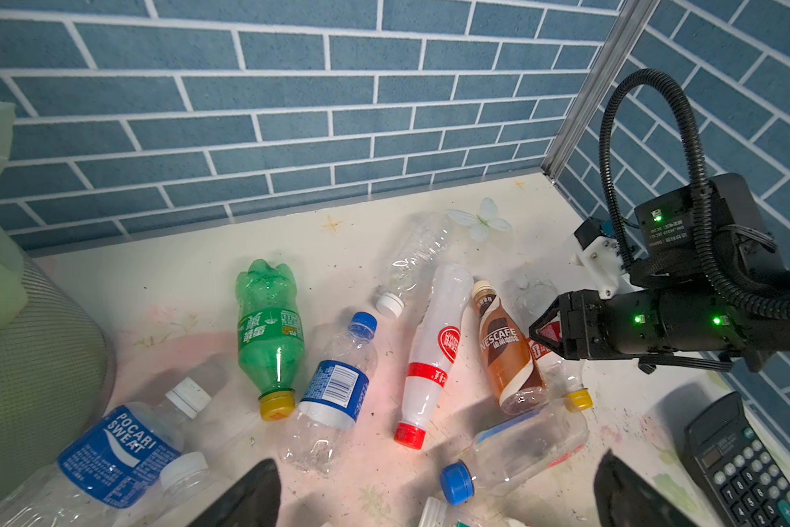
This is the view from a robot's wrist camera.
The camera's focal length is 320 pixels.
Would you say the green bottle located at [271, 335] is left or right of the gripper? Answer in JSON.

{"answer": "left"}

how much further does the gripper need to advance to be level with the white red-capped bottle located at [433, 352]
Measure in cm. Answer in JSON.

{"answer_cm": 22.5}

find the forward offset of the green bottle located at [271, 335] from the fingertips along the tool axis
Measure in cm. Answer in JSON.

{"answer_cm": 20.4}

